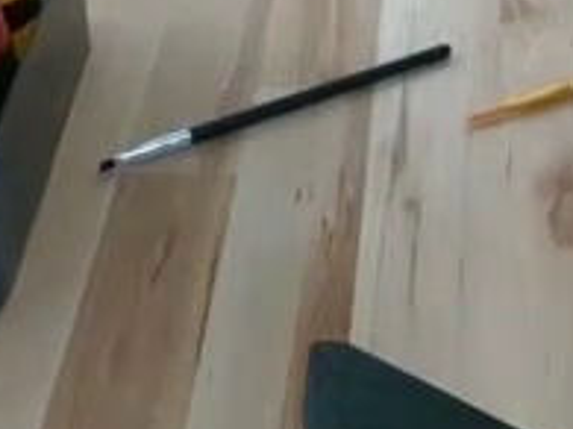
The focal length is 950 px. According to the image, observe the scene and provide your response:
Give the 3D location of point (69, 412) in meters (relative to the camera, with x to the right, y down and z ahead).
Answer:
(-0.067, 0.062, 0.290)

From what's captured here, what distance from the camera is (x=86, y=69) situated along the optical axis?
401mm

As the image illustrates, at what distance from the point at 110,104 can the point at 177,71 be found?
3.1 centimetres

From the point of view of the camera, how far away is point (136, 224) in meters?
0.340

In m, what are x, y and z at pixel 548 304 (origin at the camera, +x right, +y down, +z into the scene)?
(0.075, 0.027, 0.313)

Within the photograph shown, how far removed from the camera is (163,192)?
0.351m

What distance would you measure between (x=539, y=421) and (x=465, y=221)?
0.244 feet

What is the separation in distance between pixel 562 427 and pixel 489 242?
6.7 cm

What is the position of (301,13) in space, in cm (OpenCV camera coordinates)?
(0.4, -8.5, 41.8)

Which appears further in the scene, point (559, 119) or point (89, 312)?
point (559, 119)

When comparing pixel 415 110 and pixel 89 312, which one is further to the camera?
pixel 415 110

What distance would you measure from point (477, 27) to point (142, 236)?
160mm

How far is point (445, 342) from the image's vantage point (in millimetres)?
305

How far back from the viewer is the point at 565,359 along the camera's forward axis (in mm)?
300

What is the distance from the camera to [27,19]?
336mm

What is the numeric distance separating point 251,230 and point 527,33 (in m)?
0.139

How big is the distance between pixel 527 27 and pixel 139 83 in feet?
0.492

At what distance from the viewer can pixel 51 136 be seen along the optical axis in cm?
35.6

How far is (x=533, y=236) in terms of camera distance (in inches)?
13.03

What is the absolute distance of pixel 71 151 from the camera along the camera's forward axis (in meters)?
0.368
